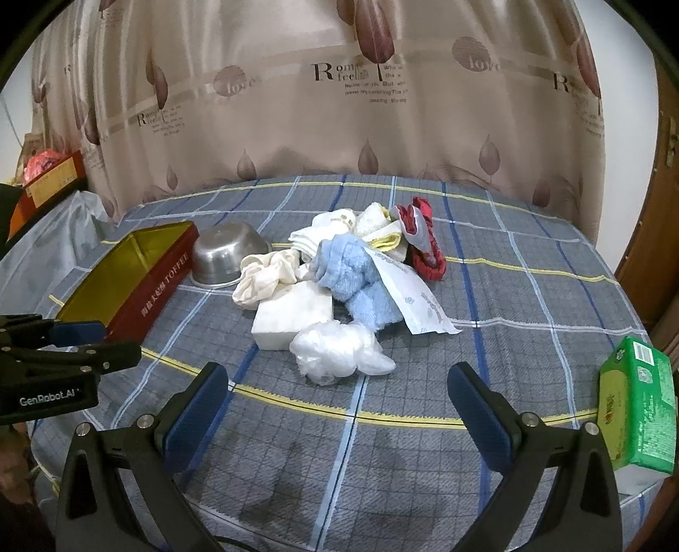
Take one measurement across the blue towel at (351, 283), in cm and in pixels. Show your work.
Actual span ≈ 8.9 cm
Edge pixels: (330, 240), (375, 331)
Span in pixels = √((375 - 330)² + (331 - 240)²) = 102 px
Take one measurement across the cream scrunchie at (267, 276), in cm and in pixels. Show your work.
Actual span ≈ 6.5 cm
Edge pixels: (237, 284), (298, 275)
Span in pixels = √((298 - 237)² + (284 - 275)²) = 62 px
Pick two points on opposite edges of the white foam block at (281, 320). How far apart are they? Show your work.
Actual span ≈ 8.2 cm
Edge pixels: (253, 339), (327, 290)
Span in pixels = √((327 - 253)² + (339 - 290)²) = 89 px
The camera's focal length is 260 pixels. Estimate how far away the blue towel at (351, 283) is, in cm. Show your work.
Distance = focal length · actual span / span in pixels = 260 · 8.9 / 102 = 22.7 cm
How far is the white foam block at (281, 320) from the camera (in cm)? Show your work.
Distance = focal length · actual span / span in pixels = 260 · 8.2 / 89 = 24.0 cm
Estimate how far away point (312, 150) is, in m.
0.510
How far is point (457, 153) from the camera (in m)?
0.453
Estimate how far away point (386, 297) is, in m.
0.229
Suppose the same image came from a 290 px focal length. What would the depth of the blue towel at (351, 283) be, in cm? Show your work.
Distance = focal length · actual span / span in pixels = 290 · 8.9 / 102 = 25.3 cm
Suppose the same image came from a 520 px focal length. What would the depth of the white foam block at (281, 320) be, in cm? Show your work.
Distance = focal length · actual span / span in pixels = 520 · 8.2 / 89 = 47.9 cm
